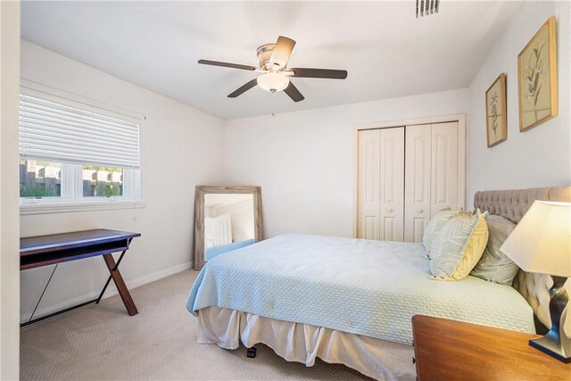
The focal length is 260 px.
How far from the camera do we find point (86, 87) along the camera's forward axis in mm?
2664

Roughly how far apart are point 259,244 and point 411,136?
8.12ft

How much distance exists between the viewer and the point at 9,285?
0.69 metres

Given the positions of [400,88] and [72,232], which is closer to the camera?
[72,232]

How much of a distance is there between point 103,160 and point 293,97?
218 centimetres

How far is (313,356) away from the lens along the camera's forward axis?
5.39 feet

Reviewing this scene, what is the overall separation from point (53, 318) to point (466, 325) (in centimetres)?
323

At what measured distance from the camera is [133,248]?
312 cm

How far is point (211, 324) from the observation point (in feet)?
6.59

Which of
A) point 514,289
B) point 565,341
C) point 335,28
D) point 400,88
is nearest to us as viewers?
point 565,341

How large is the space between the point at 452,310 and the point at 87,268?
3.25m

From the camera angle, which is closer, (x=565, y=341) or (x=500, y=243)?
(x=565, y=341)

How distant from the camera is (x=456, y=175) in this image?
10.5 feet

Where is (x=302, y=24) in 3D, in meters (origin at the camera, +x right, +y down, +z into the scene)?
(0.13, -1.24, 1.94)

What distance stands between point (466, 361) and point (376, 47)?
229 cm

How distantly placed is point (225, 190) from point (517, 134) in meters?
3.50

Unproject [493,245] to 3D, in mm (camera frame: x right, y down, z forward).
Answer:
(1219, 324, 1516)

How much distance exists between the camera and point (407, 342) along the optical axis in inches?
55.9

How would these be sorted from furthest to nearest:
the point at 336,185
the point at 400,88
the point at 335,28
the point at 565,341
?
the point at 336,185 > the point at 400,88 > the point at 335,28 > the point at 565,341

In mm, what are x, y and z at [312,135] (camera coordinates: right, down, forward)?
(420, -854, 3998)

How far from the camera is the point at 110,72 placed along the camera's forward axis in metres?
2.80

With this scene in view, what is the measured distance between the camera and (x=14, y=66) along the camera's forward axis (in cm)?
69

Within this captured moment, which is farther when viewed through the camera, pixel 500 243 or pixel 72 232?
pixel 72 232
